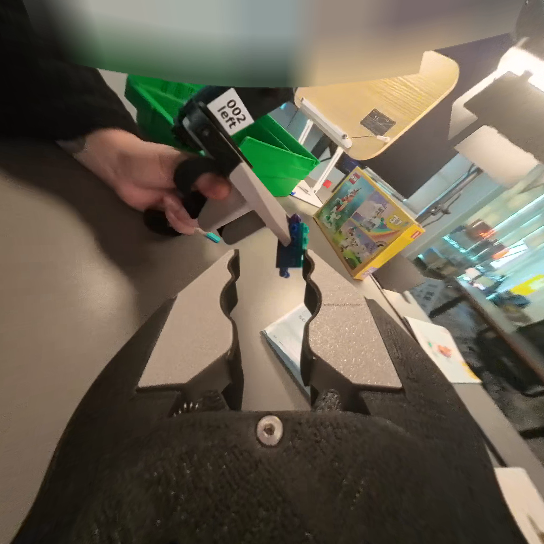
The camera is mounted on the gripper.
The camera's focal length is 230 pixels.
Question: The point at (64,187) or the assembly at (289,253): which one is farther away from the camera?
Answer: The point at (64,187).

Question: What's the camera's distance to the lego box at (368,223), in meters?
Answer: 0.44m.

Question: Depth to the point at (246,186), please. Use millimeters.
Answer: 157mm.

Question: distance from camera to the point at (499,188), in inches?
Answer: 158in.

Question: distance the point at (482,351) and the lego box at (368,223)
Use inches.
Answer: 105in.

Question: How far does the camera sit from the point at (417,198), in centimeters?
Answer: 441cm.

